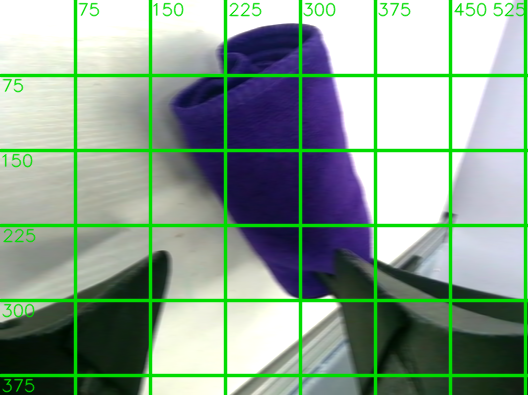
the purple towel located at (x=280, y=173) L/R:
Right
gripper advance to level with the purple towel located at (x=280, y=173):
2.0 cm
